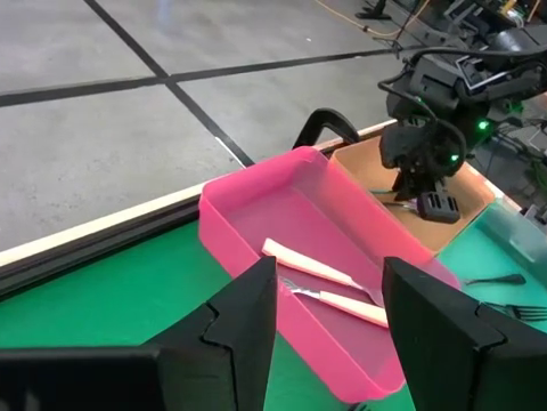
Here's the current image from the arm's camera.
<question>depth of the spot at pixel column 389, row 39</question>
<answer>4.01 meters</answer>
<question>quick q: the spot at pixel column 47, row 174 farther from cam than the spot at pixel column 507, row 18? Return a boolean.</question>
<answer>false</answer>
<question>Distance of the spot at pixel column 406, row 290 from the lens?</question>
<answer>0.09 meters</answer>
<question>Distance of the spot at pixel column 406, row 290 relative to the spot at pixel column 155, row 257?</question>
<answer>0.32 meters</answer>
